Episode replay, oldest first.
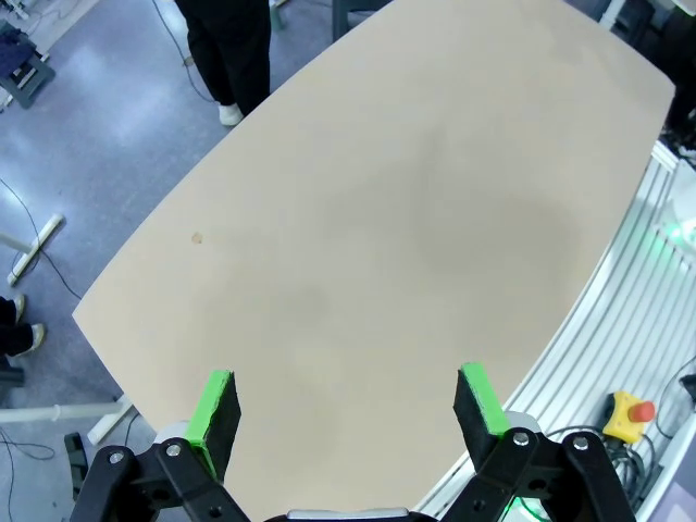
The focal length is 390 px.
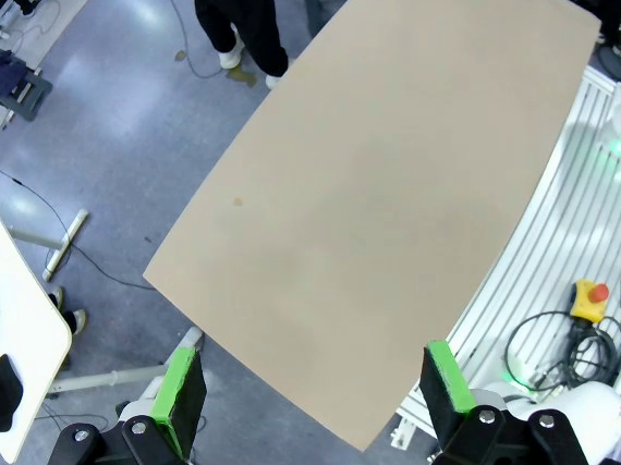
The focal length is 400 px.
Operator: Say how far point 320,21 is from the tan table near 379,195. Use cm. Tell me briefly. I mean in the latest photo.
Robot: 145.8 centimetres or so.
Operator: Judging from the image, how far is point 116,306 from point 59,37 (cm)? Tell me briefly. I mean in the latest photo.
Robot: ~241.1 centimetres
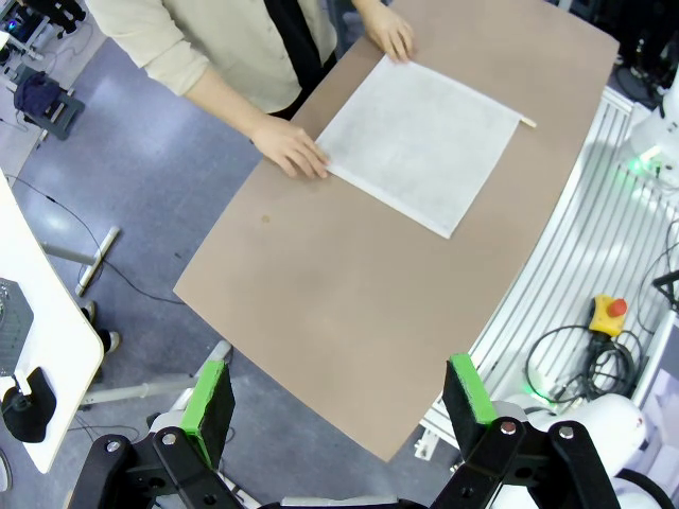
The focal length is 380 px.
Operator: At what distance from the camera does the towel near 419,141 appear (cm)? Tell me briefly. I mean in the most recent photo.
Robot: 78.3 centimetres, roughly.
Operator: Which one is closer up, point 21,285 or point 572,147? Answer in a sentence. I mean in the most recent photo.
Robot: It's point 572,147.
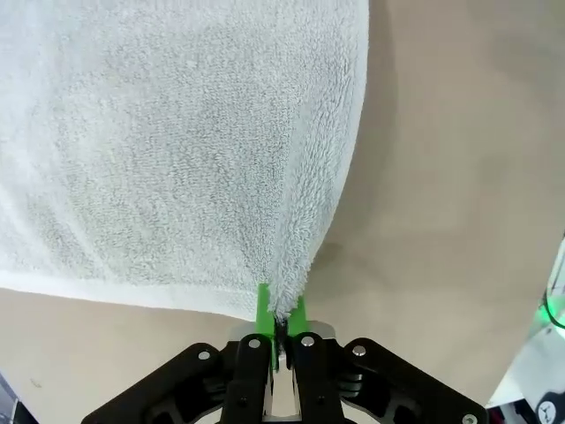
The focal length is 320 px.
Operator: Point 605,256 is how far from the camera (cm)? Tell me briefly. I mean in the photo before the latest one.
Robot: Around 78.0 centimetres.
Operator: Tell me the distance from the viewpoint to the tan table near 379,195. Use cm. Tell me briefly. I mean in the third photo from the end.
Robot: 76.2 centimetres, roughly.
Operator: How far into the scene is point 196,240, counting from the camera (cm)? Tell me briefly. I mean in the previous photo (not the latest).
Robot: Roughly 187.8 centimetres from the viewpoint.
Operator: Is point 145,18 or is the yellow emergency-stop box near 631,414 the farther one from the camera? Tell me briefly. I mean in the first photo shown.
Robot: Looks like point 145,18.
